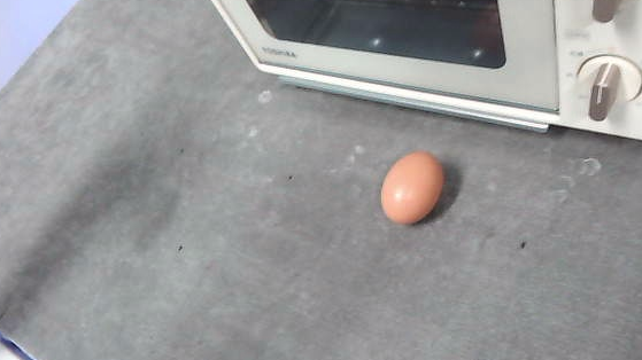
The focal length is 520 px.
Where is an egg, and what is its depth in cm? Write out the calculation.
Location: (415, 180)
Opposite edges: (395, 222), (429, 154)
Span in the image = √((429 - 395)² + (222 - 154)²) = 76 px
Physical span ≈ 5.6 cm
Distance = focal length · physical span / span in the image = 520 · 5.6 / 76 = 38.3 cm
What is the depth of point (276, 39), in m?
0.469
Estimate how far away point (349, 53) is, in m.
0.435
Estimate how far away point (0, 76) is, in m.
0.759
